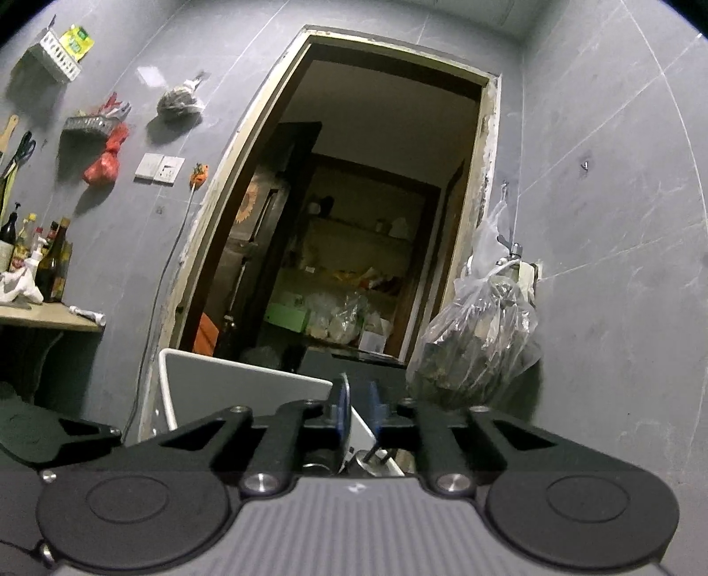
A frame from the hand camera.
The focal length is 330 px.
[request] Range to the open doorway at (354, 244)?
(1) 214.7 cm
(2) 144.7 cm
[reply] (1)
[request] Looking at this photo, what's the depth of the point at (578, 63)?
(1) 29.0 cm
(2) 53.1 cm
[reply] (2)
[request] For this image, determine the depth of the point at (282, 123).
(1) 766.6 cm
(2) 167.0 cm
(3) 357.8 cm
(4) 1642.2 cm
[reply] (2)
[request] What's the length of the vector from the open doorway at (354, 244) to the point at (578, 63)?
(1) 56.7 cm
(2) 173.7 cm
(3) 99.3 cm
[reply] (2)
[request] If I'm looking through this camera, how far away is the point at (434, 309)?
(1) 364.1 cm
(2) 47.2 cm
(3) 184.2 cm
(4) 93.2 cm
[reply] (4)
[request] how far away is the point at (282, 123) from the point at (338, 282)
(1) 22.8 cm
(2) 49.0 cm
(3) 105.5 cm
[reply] (3)
